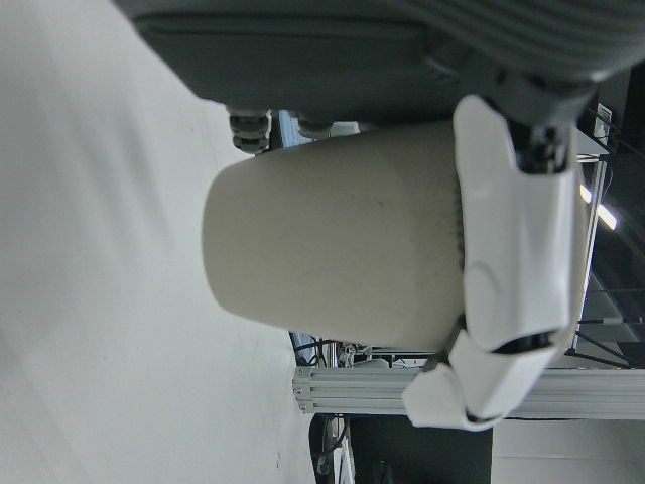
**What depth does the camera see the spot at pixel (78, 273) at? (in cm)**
24.7 cm.

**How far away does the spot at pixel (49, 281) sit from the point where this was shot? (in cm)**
22.8 cm.

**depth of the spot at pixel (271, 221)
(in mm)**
123 mm.

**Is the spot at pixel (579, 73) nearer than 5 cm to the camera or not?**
Nope.

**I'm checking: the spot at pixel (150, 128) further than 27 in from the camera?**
Nope.

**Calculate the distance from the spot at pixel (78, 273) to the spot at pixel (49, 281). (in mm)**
20 mm.

